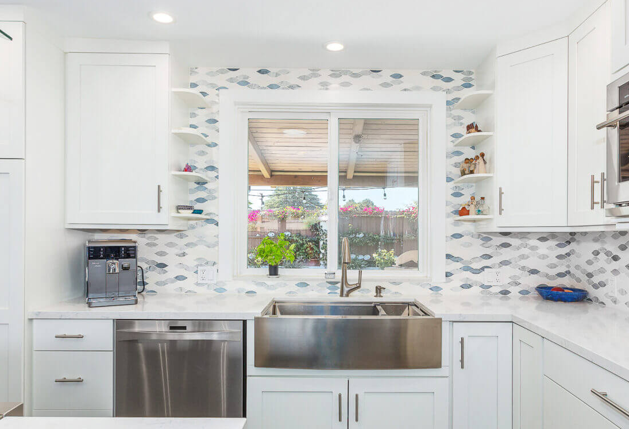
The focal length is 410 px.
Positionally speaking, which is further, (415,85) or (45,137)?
(415,85)

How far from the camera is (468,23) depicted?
225 centimetres

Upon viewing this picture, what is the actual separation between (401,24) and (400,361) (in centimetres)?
177

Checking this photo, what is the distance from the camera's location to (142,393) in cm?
204

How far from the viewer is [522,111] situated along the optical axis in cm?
234

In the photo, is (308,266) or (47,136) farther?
(308,266)

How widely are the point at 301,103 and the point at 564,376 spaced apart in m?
2.14

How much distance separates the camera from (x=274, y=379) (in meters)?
2.03

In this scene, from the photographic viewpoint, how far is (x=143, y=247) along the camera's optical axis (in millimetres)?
2743

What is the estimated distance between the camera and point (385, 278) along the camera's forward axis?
276cm

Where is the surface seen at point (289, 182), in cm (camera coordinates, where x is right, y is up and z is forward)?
(-17, 21, 289)

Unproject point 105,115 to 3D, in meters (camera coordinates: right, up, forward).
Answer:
(-1.21, 0.56, 2.44)

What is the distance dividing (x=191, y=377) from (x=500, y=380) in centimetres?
157

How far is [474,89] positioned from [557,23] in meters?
0.62

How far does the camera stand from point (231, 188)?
2.78 metres

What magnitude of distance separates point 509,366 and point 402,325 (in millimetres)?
593

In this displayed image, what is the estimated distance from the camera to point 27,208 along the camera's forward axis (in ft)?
6.82

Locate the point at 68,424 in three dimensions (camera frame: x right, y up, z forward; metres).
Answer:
(-0.51, -0.43, 0.82)

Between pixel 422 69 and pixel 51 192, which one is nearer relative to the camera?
pixel 51 192

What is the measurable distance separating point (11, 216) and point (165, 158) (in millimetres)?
817

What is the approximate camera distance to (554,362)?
163 centimetres
